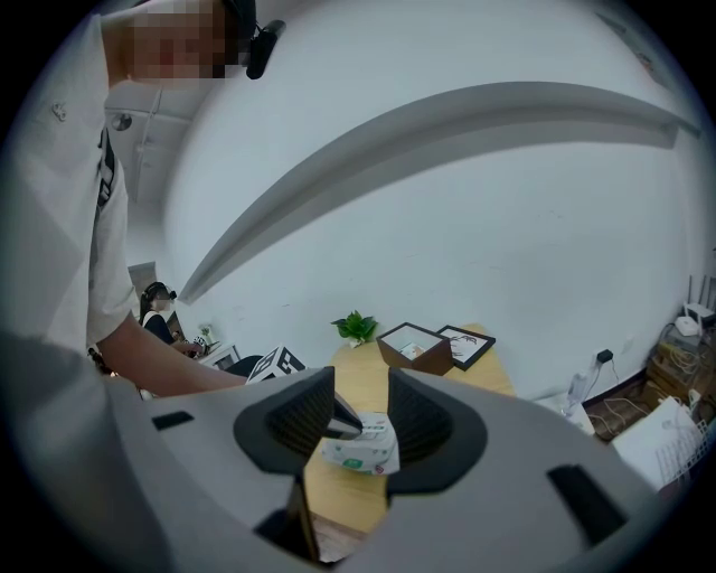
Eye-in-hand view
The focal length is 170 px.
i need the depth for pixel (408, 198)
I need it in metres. The photo places pixel (408, 198) at a depth of 0.560 metres.
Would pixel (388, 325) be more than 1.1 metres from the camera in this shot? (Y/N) N
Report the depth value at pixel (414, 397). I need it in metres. Pixel (414, 397) appears at a camera distance of 0.078 metres.
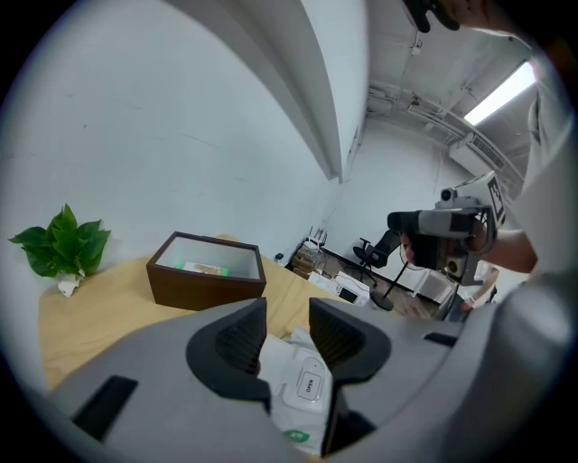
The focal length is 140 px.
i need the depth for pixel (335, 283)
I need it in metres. The photo places pixel (335, 283) at a depth of 1.413 metres.
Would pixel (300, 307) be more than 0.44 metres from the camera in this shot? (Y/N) N
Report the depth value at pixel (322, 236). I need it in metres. Pixel (322, 236) appears at a camera distance of 2.136 metres.
